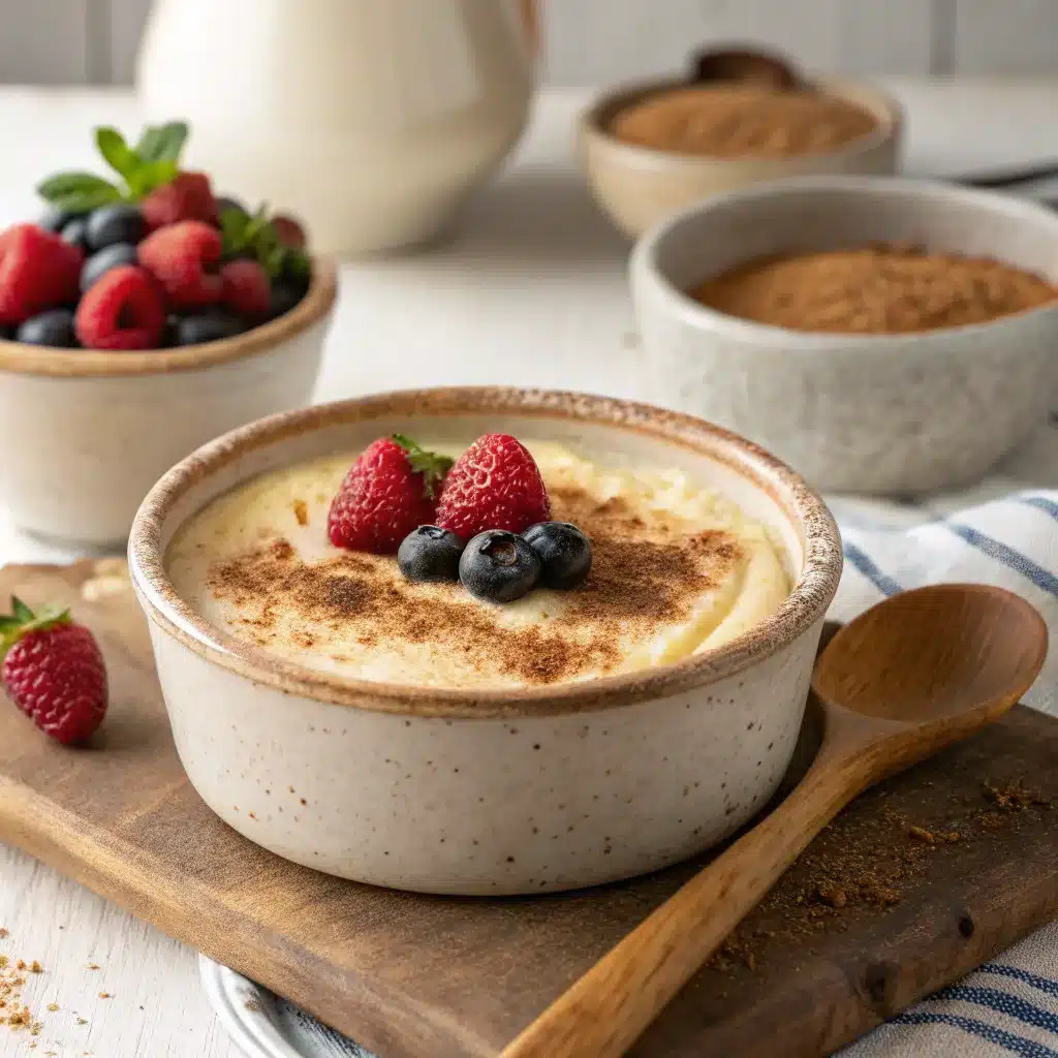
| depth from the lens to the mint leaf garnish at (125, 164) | 65.0 cm |
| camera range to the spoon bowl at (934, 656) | 54.1 cm |
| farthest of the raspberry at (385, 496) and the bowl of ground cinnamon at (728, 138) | The bowl of ground cinnamon |
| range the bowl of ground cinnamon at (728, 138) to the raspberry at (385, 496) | 32.2 cm |
